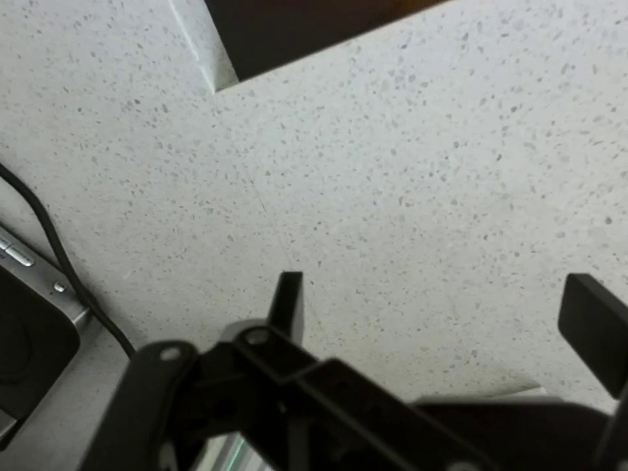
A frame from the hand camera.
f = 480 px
### Relative to the camera, is the spot at (109, 295) farther off than the spot at (250, 262)? Answer in JSON.
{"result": true}

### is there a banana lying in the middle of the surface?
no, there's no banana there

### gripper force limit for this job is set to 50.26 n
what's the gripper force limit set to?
the gripper force limit is 50.26 n.

### Please report the distance between the lens and the worktop @ (410, 229). In centimeters, please. Answer in JSON.
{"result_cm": 28.6}

### From this vantage point, how far off is the spot at (454, 322), in centimeters? Answer in JSON.
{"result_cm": 31.0}

### Compute the depth of the spot at (251, 102) in camera coordinates. In centimeters, please. Answer in JSON.
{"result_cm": 27.7}

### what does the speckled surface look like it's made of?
it looks like speckled stone or a stone-like composite.

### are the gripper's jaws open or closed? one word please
open

